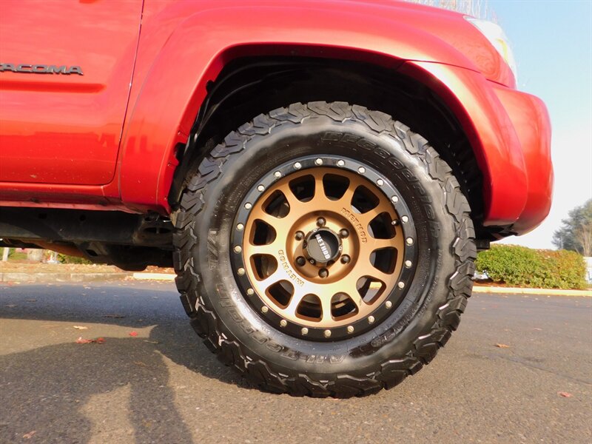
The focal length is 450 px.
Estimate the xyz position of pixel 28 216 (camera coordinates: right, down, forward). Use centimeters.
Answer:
(-125, -3, 211)

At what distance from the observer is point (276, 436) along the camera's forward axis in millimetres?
1311

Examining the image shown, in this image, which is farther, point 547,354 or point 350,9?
point 547,354

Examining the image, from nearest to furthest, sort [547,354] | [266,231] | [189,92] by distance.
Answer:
[189,92], [266,231], [547,354]

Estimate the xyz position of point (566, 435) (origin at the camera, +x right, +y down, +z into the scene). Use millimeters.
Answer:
(867, 684, 1440)

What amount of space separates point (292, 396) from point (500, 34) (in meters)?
1.80

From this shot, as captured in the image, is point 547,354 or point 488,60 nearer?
point 488,60

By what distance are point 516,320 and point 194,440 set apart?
177 inches

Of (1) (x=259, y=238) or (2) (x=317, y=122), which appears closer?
(2) (x=317, y=122)

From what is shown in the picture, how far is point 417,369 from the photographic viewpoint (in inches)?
65.9

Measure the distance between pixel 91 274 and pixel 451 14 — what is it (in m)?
8.53

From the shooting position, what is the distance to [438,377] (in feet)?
6.63

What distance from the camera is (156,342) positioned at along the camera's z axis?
8.31ft

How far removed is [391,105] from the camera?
1.94m

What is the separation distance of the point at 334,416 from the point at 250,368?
350mm

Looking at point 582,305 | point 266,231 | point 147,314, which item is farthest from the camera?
point 582,305

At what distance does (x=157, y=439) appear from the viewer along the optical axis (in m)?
1.25

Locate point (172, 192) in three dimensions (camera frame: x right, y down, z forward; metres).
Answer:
(-0.53, -0.12, 1.92)

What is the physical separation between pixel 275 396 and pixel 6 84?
1.56 meters

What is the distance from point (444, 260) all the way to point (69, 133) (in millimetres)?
1488

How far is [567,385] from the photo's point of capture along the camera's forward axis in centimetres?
208

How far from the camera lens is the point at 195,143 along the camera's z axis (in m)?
1.98

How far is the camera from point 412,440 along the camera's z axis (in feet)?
4.34
